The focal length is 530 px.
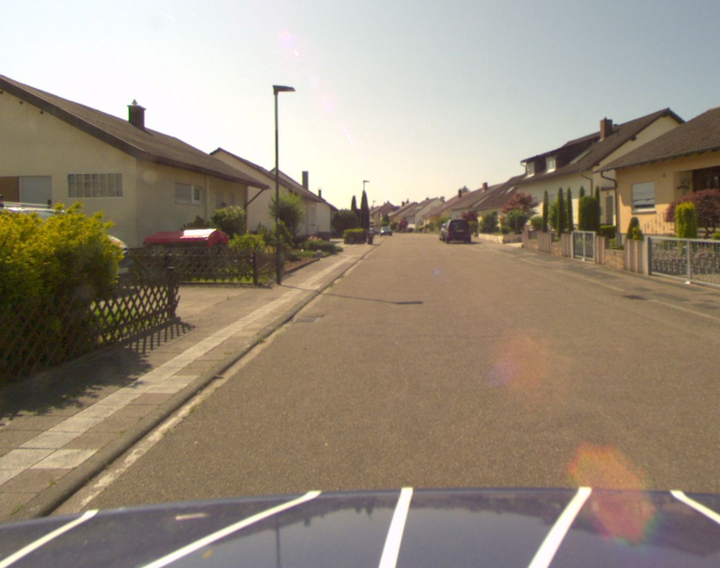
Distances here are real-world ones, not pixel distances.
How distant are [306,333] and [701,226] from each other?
14657 mm

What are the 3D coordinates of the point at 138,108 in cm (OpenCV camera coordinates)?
(-1020, -835, 2504)

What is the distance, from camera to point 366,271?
18583mm

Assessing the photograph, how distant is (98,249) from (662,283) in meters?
12.2

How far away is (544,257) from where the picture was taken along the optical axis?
21.7 m

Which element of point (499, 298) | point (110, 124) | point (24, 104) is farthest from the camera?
point (110, 124)

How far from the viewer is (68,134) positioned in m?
17.2

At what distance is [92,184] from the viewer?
56.9 ft

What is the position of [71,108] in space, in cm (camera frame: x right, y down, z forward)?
(-1046, -653, 1986)

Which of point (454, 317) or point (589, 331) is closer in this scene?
point (589, 331)

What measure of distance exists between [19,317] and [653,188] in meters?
23.3

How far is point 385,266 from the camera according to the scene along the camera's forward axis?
19.9 m

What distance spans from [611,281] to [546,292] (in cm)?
274

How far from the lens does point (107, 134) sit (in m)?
17.0

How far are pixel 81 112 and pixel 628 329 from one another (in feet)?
66.0

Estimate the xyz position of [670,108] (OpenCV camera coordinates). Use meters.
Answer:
(21.15, -11.81, 32.69)

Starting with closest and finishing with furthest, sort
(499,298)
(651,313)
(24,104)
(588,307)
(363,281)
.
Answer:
(651,313) → (588,307) → (499,298) → (363,281) → (24,104)

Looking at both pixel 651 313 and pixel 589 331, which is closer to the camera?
pixel 589 331

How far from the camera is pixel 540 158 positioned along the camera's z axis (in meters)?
43.1

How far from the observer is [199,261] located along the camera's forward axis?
45.6ft

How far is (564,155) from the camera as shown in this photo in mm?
38869

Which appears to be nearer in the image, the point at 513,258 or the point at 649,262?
the point at 649,262

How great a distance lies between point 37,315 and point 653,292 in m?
11.2
